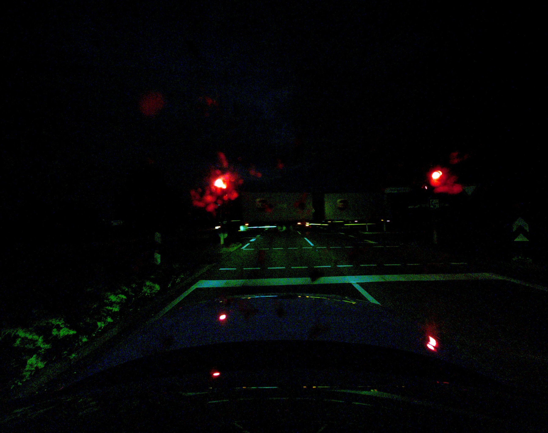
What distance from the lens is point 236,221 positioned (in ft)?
63.1

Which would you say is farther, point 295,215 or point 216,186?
point 295,215

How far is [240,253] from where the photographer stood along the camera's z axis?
28.8 feet

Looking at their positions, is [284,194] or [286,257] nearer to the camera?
[286,257]

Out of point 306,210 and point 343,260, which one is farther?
point 306,210

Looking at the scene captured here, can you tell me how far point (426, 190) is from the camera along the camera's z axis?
10.1 metres

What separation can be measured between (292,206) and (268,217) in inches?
107

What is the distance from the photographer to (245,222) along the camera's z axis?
2018cm

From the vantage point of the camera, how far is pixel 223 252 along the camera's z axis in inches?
350

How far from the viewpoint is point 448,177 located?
33.9 feet

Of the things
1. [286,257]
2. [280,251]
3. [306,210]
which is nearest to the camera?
[286,257]

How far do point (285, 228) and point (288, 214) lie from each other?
1.42 metres

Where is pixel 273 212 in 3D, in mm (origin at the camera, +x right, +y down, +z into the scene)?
(-408, -296, 20298)

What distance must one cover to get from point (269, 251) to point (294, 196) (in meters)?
12.7

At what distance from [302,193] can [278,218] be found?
3.65 m

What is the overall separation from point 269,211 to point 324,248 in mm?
11202

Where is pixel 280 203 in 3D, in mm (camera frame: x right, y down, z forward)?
(221, -1131, 20522)

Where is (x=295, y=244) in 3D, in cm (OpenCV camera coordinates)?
(93, 156, 1102)

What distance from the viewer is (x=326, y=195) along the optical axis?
71.9ft

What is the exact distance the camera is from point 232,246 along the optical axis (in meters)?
10.0

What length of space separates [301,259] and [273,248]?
2.81 m

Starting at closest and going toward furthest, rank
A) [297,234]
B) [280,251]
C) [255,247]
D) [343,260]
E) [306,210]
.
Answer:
[343,260] < [280,251] < [255,247] < [297,234] < [306,210]

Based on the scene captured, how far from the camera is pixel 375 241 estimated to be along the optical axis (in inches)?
463
